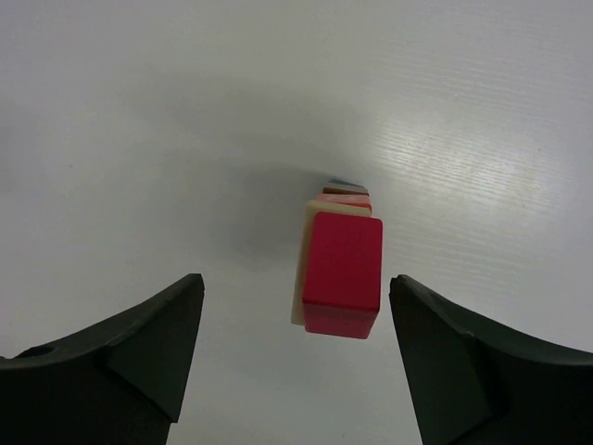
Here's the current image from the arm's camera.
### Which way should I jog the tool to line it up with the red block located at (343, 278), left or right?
For the red block located at (343, 278), it's right.

